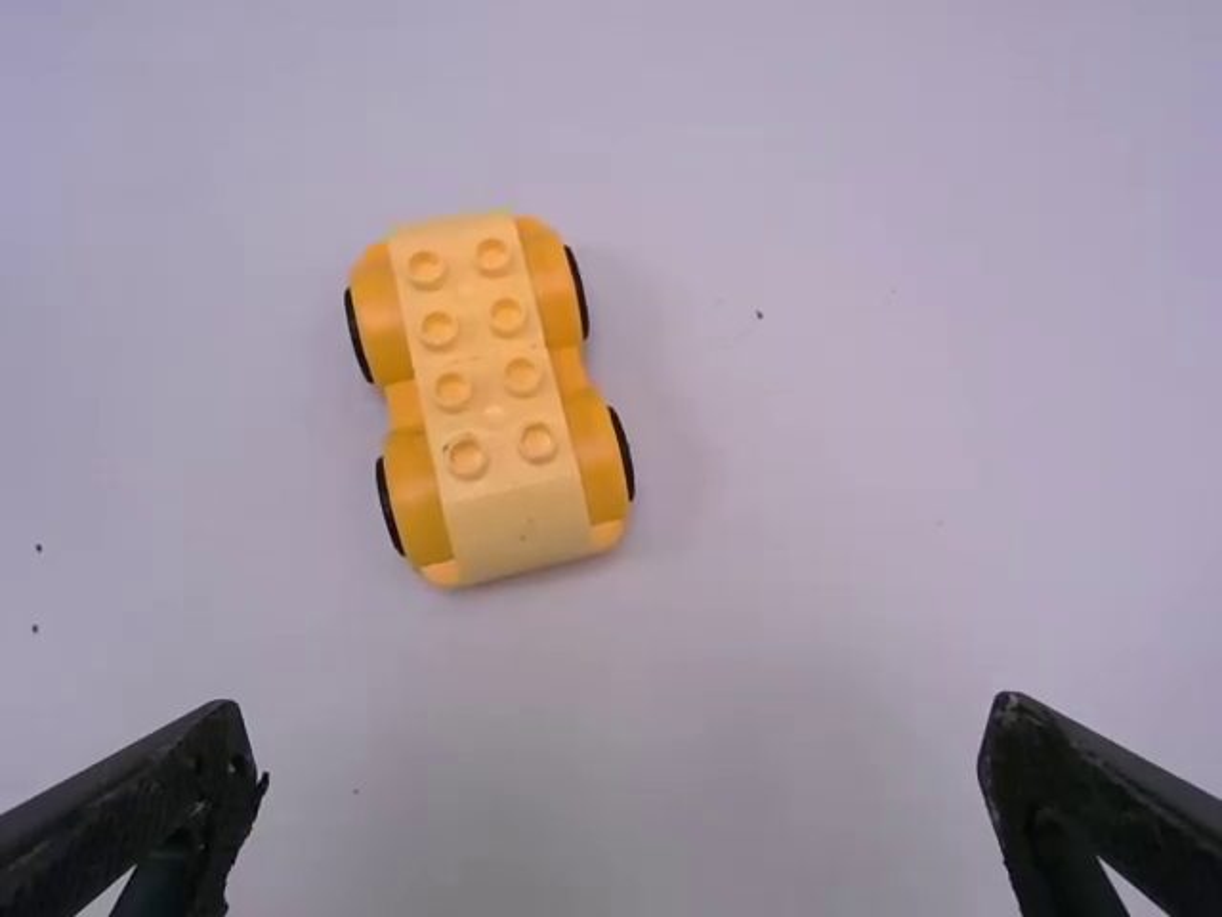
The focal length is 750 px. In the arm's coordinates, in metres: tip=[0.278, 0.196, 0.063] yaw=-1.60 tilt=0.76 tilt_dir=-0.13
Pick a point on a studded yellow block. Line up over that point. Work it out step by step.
Studded yellow block: at (506, 463)
Where the gripper would land: (584, 720)
Error right in the picture: about -0.020 m
Error up in the picture: about 0.055 m
Picture right, in the arm's axes = (cos(yaw), sin(yaw)) = (cos(-1.60), sin(-1.60)) = (-0.029, -1.000)
Picture up, in the arm's axes = (-sin(yaw), cos(yaw)) = (1.000, -0.029)
Move = error right * picture right + error up * picture up = -0.020 * (-0.029, -1.000) + 0.055 * (1.000, -0.029) = (0.056, 0.018) m
Goal = tip + move = (0.278, 0.196) + (0.056, 0.018) = (0.334, 0.214) m
Length of the move = sqrt(0.056^2 + 0.018^2) = 0.059 m
Lined up to begin with (within 0.02 m)? 0.059 >= 0.02, so no
